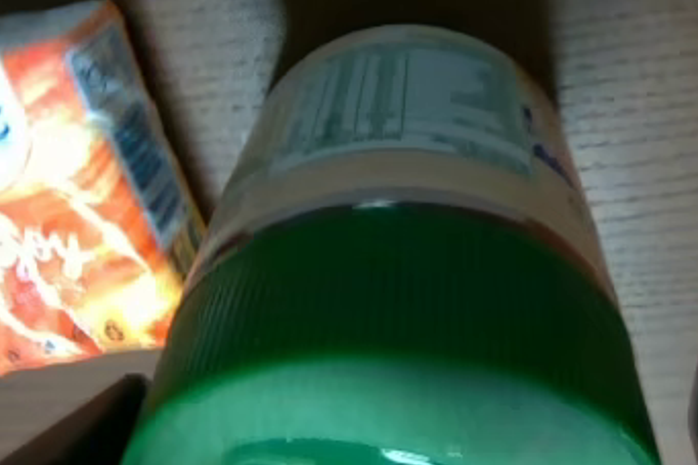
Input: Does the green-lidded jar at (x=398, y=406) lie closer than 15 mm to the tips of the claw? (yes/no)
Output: no
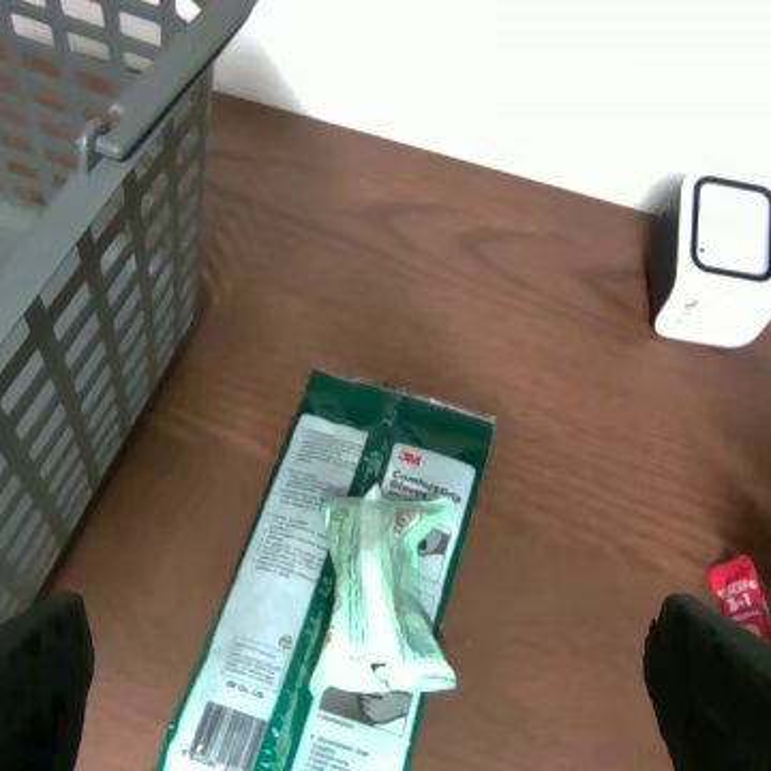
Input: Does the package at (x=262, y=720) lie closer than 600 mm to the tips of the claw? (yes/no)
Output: yes
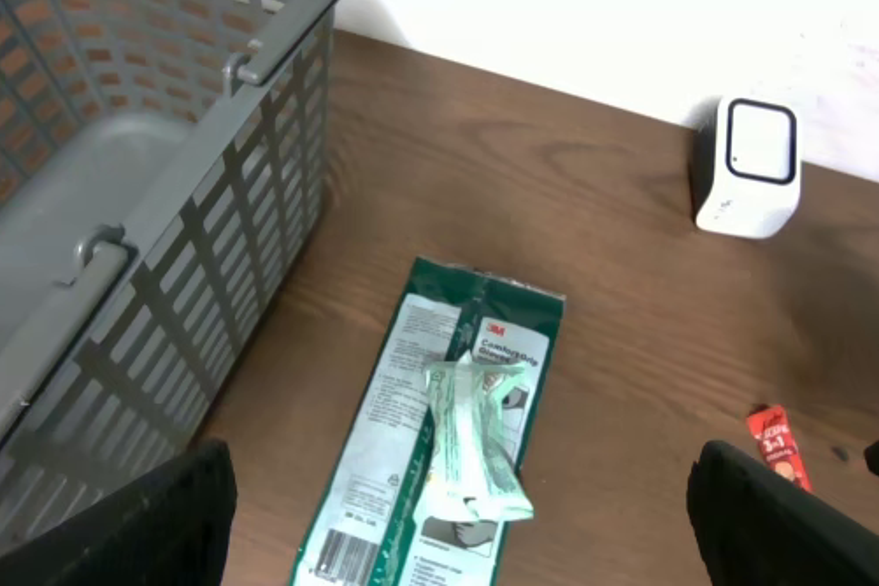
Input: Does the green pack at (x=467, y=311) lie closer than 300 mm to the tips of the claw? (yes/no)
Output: no
